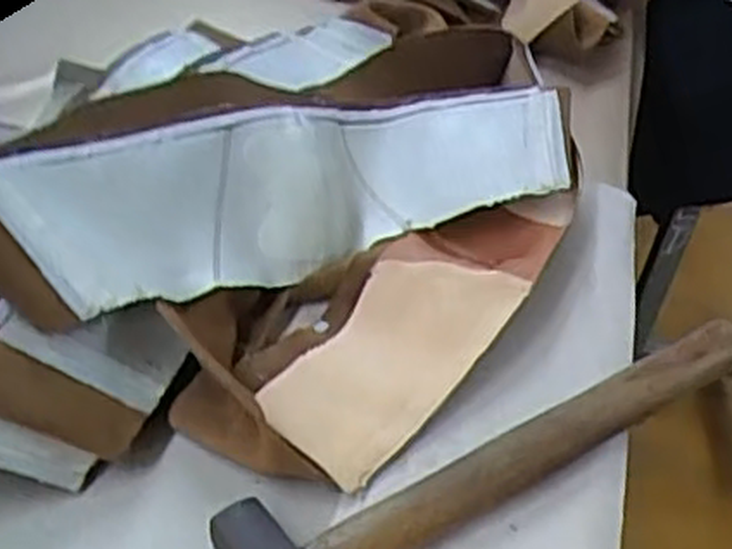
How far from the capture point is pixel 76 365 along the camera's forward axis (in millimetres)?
373

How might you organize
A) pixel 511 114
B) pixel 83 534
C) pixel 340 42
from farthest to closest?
1. pixel 340 42
2. pixel 511 114
3. pixel 83 534

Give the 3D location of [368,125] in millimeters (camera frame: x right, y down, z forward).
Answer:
(1, -77, 503)

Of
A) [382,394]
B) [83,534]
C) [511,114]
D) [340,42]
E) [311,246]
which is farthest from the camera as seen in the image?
[340,42]

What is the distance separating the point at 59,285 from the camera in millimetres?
365

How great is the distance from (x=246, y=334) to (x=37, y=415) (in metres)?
0.11

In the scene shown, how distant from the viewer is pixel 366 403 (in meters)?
0.41

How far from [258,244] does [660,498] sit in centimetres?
91.3

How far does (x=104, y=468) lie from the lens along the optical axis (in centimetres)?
37.7

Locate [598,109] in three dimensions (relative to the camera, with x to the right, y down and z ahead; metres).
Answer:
(0.160, -0.113, 0.666)

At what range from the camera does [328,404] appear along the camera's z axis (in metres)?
0.41

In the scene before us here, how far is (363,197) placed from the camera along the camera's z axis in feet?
1.61

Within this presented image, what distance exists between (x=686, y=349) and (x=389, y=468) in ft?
0.49

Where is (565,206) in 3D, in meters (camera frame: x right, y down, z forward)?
(0.101, -0.035, 0.491)

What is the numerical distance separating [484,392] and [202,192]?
0.501 feet

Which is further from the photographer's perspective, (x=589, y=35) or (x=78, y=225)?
(x=589, y=35)

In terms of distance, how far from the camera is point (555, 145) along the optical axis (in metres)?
0.50

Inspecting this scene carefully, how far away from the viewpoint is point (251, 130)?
44.9 centimetres

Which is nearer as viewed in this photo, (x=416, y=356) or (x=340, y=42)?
(x=416, y=356)

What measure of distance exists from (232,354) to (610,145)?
1.287 feet

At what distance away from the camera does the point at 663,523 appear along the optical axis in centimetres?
118.9

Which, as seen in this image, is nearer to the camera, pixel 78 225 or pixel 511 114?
pixel 78 225

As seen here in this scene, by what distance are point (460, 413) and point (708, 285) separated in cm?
142.7
